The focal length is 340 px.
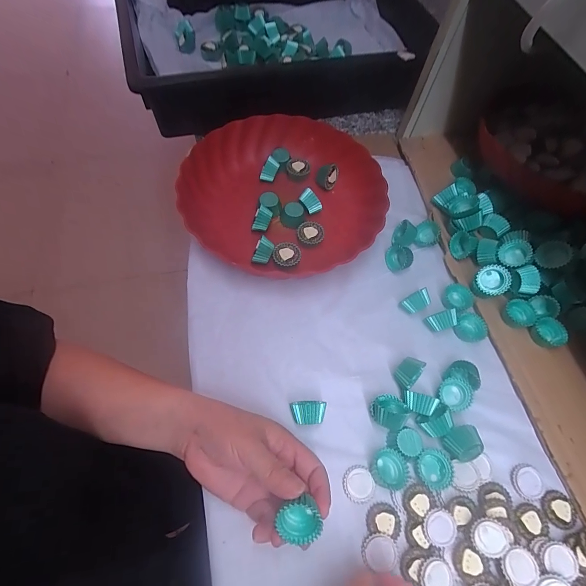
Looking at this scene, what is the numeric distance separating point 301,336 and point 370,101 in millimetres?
389

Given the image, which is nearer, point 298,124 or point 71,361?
point 71,361

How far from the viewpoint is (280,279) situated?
0.40 meters

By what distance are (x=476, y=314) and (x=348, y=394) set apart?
0.17 meters

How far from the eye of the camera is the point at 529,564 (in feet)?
0.89

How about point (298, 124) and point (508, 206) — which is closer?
point (508, 206)

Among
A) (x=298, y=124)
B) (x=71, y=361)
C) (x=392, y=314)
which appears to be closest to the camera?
(x=71, y=361)

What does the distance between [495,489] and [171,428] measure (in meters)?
0.29

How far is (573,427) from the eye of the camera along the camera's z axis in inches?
13.15

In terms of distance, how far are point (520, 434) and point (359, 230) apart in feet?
0.89

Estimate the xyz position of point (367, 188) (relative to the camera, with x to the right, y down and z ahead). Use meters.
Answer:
(0.098, -0.137, 0.451)

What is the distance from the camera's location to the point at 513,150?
39.9 cm

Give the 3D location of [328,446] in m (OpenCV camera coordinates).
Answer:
(0.033, 0.143, 0.320)

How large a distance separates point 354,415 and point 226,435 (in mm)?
131

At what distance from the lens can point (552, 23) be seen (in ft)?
0.86

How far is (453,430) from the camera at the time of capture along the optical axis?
31.3 cm

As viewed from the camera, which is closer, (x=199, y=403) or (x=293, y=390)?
(x=199, y=403)

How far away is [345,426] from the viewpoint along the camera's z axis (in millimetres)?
329

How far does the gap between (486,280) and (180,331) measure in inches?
45.97

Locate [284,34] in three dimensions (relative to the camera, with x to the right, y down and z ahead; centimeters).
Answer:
(-1.6, -44.8, 59.6)

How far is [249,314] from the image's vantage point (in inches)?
14.86

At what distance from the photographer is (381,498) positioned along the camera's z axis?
30.0 centimetres

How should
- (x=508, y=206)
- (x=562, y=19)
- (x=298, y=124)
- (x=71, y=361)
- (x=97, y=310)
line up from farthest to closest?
1. (x=97, y=310)
2. (x=298, y=124)
3. (x=508, y=206)
4. (x=71, y=361)
5. (x=562, y=19)
